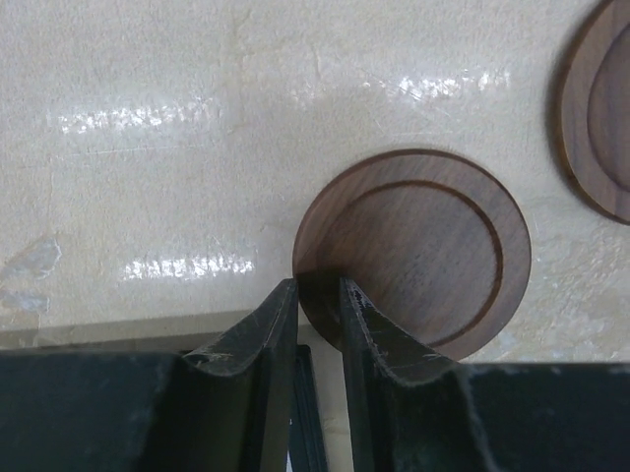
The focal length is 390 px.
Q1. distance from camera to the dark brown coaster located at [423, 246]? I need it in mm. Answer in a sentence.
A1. The range from the camera to the dark brown coaster located at [423, 246] is 148 millimeters.

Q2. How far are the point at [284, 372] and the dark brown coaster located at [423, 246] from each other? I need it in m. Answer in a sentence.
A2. Between the point at [284, 372] and the dark brown coaster located at [423, 246], the distance is 0.073 meters.

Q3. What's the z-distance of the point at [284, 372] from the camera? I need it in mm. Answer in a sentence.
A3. The distance from the camera to the point at [284, 372] is 105 millimeters.

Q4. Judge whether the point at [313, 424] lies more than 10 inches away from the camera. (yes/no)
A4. no

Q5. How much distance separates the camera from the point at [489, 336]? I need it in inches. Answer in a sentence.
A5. From the viewpoint of this photo, the point at [489, 336] is 6.2 inches away.

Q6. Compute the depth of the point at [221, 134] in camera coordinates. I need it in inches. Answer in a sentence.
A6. In this image, the depth of the point at [221, 134] is roughly 5.6 inches.

